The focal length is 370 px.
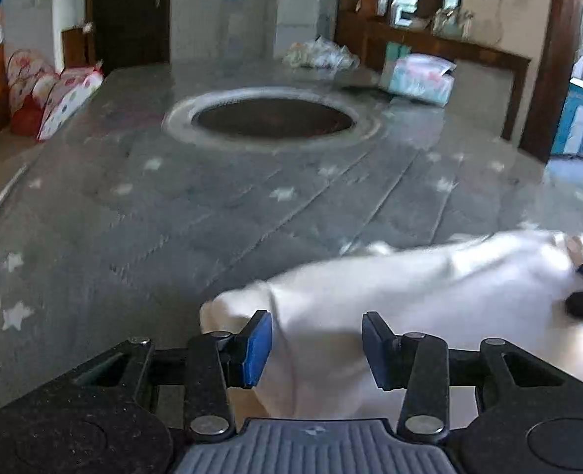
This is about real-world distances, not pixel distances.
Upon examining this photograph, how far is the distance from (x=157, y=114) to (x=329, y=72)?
487 millimetres

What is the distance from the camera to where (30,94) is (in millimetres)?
2501

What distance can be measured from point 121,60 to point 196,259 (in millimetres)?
4586

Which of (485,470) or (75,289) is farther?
(75,289)

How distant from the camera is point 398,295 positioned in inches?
7.05

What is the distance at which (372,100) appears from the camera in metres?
0.623

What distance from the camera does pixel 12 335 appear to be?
0.172 metres

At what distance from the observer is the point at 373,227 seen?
0.282m

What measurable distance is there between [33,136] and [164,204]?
2971mm

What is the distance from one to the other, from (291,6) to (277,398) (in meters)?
4.192

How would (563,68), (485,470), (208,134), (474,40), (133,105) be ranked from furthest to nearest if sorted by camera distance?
(474,40), (563,68), (133,105), (208,134), (485,470)

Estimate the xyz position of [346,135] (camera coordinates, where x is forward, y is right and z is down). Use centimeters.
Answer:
(45.8, 7.0, -13.1)

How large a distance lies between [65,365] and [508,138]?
252.4 cm

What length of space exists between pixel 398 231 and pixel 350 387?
162mm

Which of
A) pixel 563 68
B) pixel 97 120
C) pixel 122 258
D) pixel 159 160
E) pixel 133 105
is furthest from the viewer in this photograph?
pixel 563 68

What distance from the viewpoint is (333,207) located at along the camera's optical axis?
12.01 inches

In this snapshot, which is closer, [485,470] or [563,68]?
[485,470]

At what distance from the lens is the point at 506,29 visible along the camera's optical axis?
1.805 m

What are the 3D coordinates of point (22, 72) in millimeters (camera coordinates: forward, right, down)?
(2524, -2582, -1519)

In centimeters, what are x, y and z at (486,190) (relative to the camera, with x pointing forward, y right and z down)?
(35.2, 20.8, -4.9)

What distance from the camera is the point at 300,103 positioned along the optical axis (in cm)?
58.8

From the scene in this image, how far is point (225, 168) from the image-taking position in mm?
360
